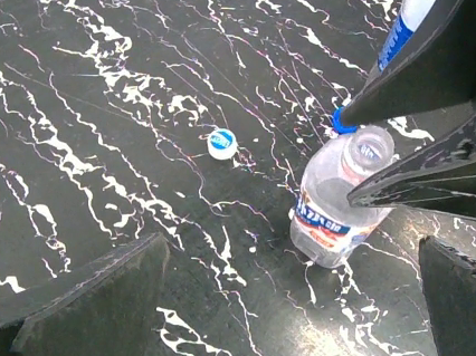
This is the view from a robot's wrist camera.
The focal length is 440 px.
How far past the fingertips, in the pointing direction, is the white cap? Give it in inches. 10
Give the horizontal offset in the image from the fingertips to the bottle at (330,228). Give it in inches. right: 1
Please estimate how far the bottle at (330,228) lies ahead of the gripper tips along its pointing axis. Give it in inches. 4
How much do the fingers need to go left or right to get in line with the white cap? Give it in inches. left: 3
